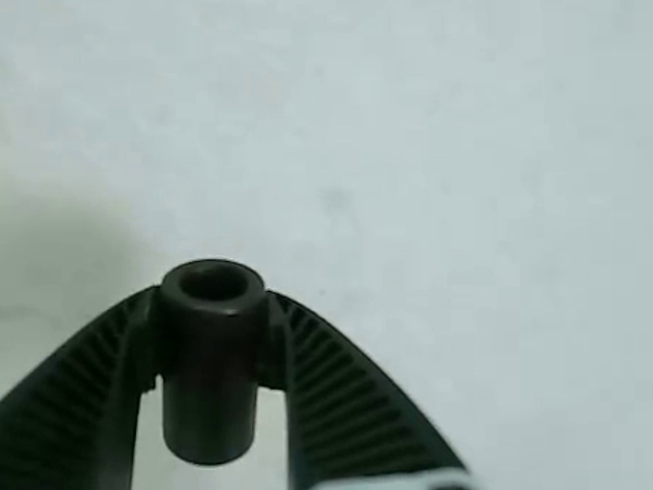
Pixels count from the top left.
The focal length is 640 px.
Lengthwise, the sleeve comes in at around 40 millimetres.
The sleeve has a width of 21 millimetres.
